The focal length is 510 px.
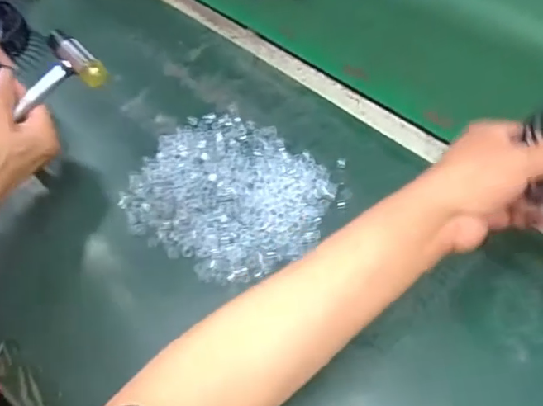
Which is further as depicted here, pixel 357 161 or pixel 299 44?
pixel 299 44

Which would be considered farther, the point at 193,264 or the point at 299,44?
the point at 299,44

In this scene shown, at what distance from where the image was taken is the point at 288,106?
55.1 centimetres

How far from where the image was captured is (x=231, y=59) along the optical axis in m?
0.60

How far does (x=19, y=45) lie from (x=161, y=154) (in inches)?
9.92

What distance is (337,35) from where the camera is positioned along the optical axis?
61.1cm

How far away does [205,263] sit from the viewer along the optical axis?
1.495ft

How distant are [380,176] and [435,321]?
0.15 meters

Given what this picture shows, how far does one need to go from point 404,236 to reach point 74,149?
37.3 cm

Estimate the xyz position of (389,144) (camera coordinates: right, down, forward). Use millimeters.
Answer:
(119, -57, 518)

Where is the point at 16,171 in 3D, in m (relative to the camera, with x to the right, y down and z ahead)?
(-0.221, -0.026, 0.448)

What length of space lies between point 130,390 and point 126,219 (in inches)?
8.79

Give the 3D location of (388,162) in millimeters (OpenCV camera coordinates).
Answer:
(116, -39, 507)

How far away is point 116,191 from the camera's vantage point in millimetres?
510

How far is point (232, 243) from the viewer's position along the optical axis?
463 millimetres

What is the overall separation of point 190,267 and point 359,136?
8.57 inches

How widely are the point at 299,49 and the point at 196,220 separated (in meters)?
0.26

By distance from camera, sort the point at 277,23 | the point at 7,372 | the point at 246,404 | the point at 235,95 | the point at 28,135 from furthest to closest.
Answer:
the point at 277,23 > the point at 235,95 > the point at 28,135 > the point at 7,372 > the point at 246,404

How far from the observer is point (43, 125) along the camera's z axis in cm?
48.0

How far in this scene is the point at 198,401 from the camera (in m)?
0.29

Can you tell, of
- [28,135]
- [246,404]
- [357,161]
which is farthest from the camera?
[357,161]

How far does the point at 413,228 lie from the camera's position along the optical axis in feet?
1.04
